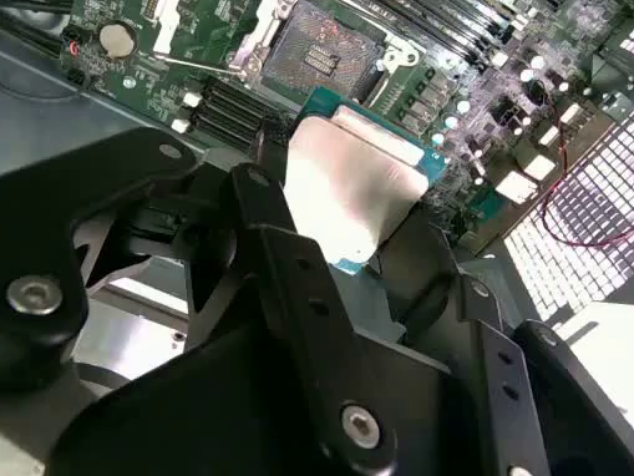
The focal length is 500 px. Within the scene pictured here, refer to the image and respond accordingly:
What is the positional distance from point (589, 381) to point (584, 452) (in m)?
0.015

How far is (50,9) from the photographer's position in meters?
0.289

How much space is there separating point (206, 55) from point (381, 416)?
28.1 cm

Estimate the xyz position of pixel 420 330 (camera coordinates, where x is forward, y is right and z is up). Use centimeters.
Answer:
(12.3, 2.5, -2.3)

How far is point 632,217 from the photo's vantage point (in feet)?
0.839

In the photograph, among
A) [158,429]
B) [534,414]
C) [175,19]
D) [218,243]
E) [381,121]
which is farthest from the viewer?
[175,19]

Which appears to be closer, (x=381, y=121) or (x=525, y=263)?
(x=381, y=121)

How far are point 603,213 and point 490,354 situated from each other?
224mm

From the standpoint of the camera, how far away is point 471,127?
328mm

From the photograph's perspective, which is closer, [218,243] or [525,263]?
[218,243]

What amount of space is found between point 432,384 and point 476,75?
0.869 ft

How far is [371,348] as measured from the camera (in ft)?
0.286

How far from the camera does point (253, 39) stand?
286 mm

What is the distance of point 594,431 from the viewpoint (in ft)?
0.303

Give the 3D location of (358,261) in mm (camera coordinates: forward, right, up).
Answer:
(164, 13, -7)

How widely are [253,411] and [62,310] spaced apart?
0.027 m

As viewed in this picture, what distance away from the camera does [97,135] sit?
0.944 ft

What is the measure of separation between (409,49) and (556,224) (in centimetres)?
13.9

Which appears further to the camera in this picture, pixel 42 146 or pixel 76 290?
pixel 42 146

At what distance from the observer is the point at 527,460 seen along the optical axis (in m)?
0.072

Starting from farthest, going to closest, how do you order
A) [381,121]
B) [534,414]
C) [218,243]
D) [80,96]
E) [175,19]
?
1. [80,96]
2. [175,19]
3. [381,121]
4. [218,243]
5. [534,414]

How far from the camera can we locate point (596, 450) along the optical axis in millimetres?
91

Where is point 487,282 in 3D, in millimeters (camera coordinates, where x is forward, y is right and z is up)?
(312, 107, -27)
